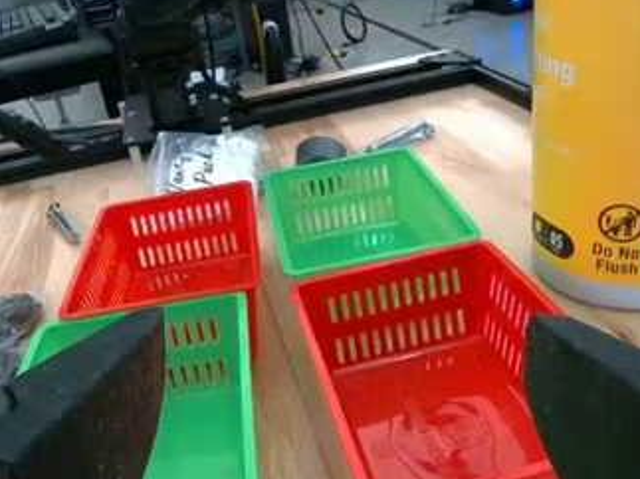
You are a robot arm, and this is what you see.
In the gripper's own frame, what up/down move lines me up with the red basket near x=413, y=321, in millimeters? down 124 millimetres
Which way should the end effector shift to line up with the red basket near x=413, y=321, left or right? right
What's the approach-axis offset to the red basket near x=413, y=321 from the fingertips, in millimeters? 223 millimetres
